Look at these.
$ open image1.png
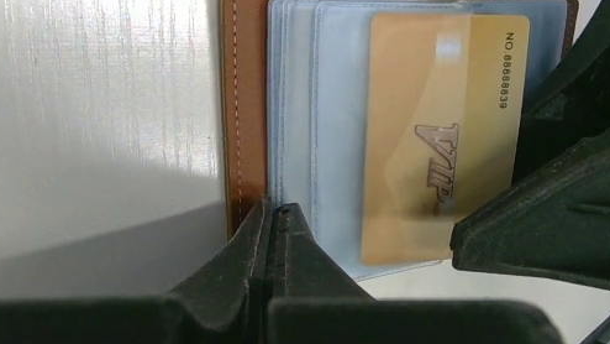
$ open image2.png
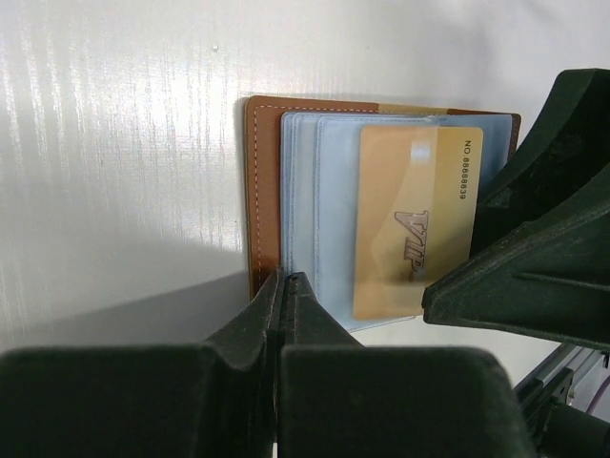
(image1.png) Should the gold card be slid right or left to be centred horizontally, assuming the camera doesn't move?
Left.
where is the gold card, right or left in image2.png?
Right.
